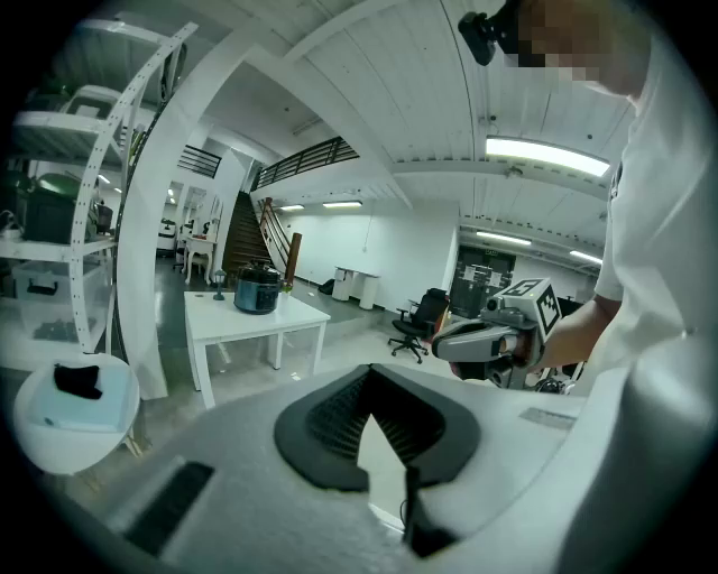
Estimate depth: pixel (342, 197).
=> Around 434.6cm.
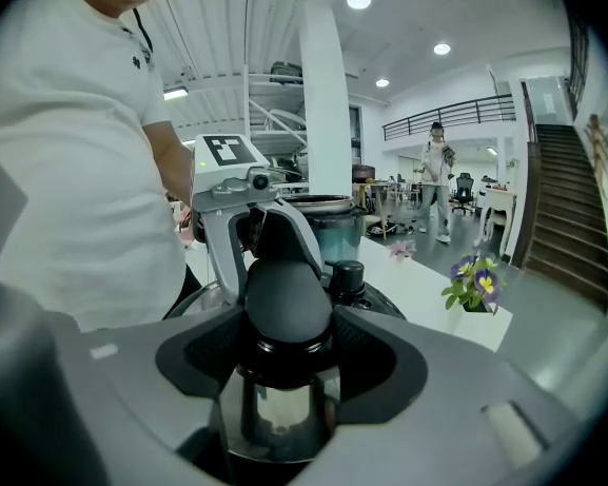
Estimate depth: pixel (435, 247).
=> Around 184.7cm.
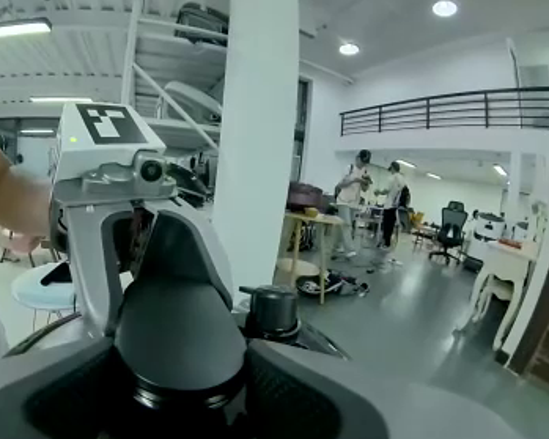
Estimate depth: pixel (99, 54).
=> Around 234.8cm.
